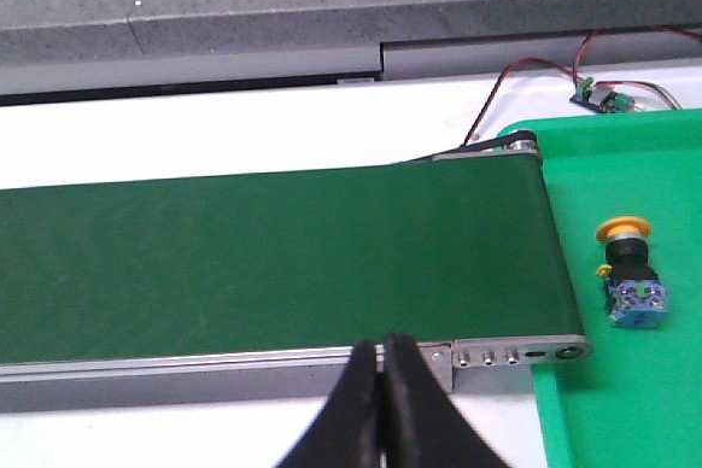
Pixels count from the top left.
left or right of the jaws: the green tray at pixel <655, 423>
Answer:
right
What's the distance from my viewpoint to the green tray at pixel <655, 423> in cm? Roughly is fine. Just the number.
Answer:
37
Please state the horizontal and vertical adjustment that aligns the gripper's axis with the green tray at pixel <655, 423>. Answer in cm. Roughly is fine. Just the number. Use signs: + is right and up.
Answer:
(17, -17)
